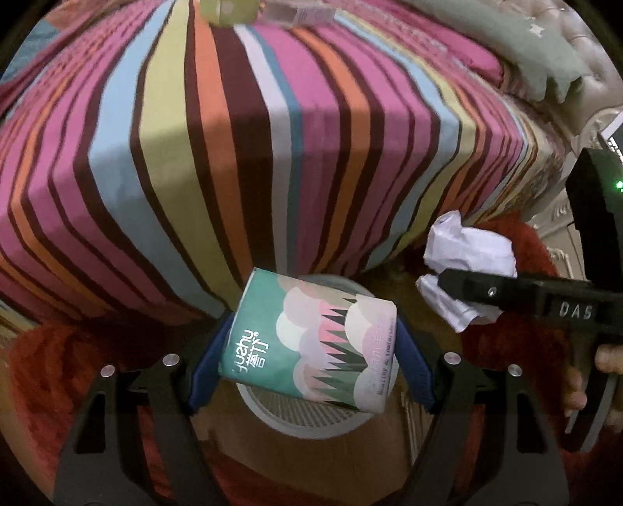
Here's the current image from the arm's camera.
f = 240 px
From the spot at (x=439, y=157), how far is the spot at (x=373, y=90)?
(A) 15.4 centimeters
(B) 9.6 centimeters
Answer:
B
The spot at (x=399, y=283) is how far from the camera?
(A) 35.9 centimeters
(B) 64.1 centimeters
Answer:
B
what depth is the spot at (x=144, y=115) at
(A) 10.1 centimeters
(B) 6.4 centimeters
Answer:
A
